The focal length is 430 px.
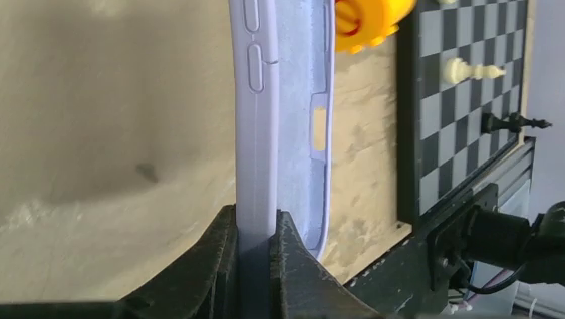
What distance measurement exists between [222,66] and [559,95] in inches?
25.88

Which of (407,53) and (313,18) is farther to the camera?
(407,53)

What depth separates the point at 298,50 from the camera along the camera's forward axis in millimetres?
153

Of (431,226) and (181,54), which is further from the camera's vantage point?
(431,226)

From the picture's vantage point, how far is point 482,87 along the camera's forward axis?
0.462 m

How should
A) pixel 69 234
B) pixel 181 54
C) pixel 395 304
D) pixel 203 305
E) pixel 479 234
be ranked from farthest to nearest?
pixel 479 234, pixel 395 304, pixel 181 54, pixel 69 234, pixel 203 305

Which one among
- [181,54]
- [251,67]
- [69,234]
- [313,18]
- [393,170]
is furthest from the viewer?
[393,170]

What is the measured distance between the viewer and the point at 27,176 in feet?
0.550

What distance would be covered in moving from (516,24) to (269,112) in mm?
527

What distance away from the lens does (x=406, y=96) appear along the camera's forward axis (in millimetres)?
359

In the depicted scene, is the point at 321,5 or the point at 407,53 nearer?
the point at 321,5

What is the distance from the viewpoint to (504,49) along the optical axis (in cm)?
49.9

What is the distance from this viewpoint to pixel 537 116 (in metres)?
0.710

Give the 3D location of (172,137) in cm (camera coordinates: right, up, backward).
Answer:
(-5.5, 1.1, -21.3)

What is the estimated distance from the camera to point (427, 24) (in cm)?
34.9

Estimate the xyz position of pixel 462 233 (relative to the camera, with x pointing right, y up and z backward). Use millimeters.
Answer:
(208, -85, -501)

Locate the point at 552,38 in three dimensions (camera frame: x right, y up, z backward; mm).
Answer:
(422, 189, -664)

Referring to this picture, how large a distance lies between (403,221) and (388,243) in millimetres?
25

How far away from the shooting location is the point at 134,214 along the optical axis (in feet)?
0.672

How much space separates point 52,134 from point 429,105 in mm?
301

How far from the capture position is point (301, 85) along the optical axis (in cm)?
16.1

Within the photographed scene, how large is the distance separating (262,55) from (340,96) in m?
0.213

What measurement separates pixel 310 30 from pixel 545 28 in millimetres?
664
